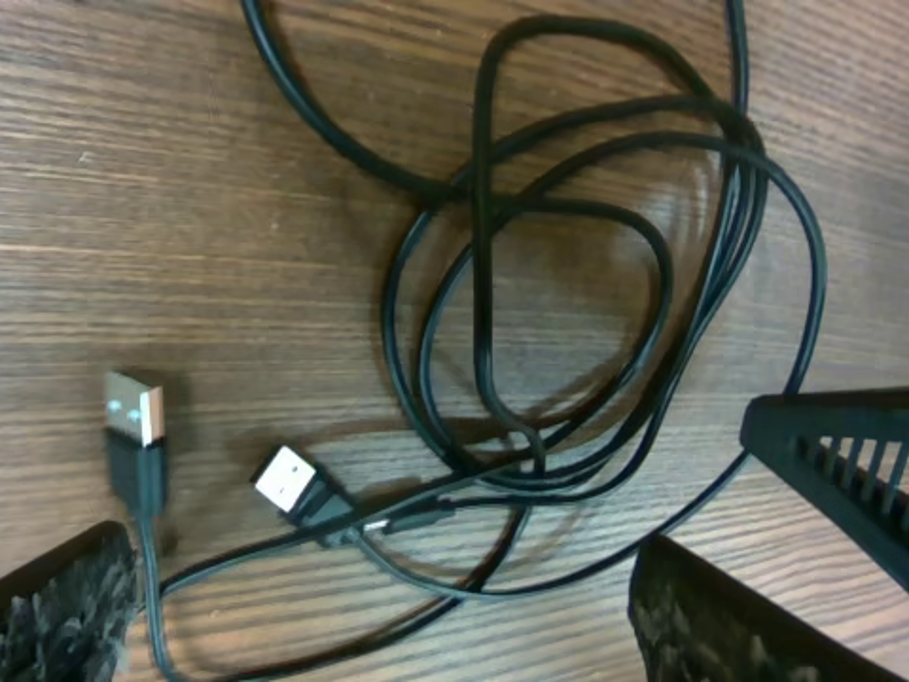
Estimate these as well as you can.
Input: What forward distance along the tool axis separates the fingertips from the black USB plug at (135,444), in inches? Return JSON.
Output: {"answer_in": 1.3}
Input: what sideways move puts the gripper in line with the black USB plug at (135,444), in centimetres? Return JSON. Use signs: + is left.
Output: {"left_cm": 5.2}
